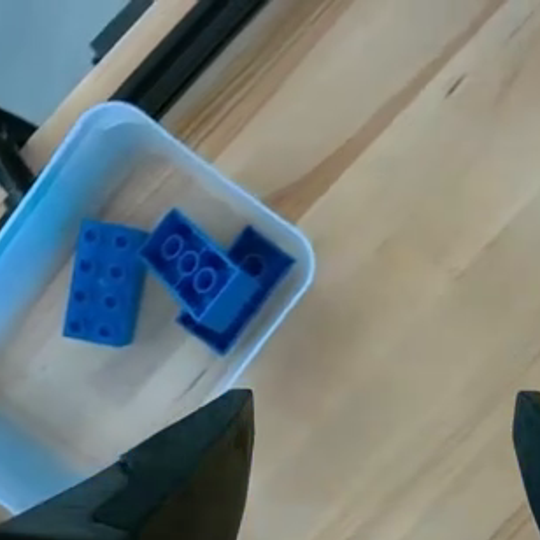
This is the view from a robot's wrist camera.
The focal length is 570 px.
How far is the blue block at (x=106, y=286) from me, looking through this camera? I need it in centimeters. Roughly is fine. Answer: 30
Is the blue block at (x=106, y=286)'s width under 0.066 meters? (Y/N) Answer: Y
